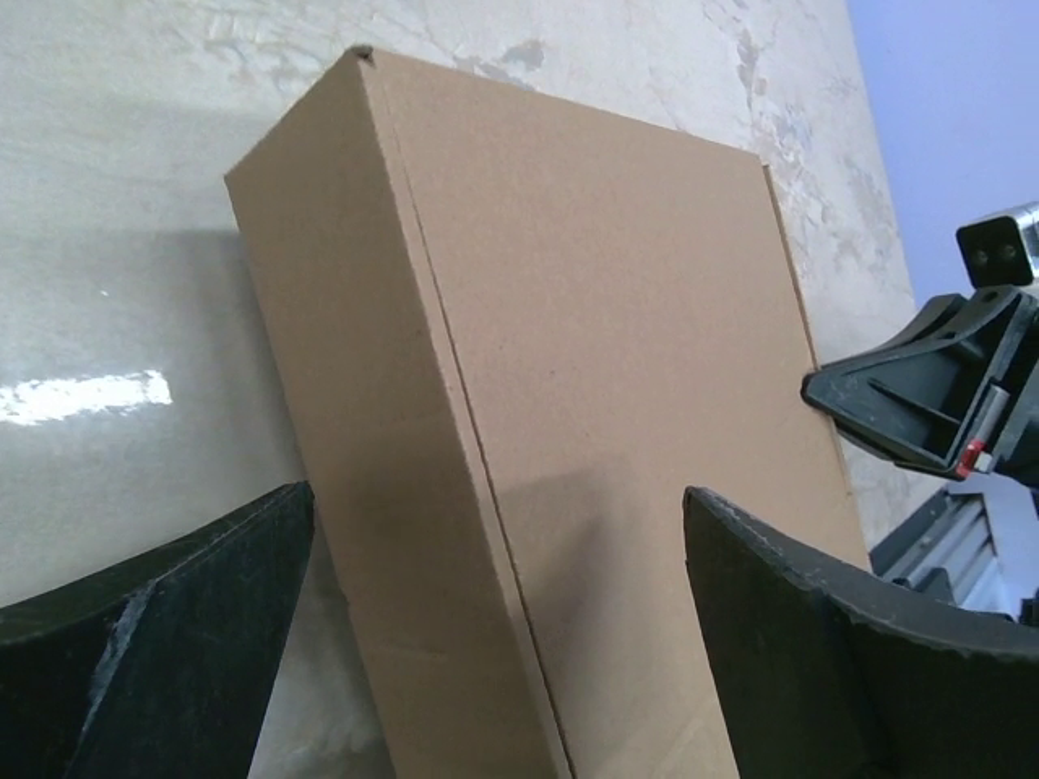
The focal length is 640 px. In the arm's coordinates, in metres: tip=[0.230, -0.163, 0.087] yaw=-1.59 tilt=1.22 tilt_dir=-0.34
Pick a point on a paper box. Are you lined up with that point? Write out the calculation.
Paper box: at (528, 296)
Where the gripper would land if it went straight down: (495, 499)
Gap right in the picture: about 0.004 m
Gap up in the picture: about 0.050 m
Picture right, in the arm's axes = (cos(yaw), sin(yaw)) = (cos(-1.59), sin(-1.59)) = (-0.019, -1.000)
Picture up, in the arm's axes = (-sin(yaw), cos(yaw)) = (1.000, -0.019)
Move = gap right * picture right + gap up * picture up = 0.004 * (-0.019, -1.000) + 0.050 * (1.000, -0.019) = (0.050, -0.005) m
Target = tip + move = (0.230, -0.163) + (0.050, -0.005) = (0.280, -0.168) m
Distance to move = sqrt(0.050^2 + (-0.005)^2) = 0.050 m
Lined up (within 0.02 m)? 0.050 >= 0.02, so no
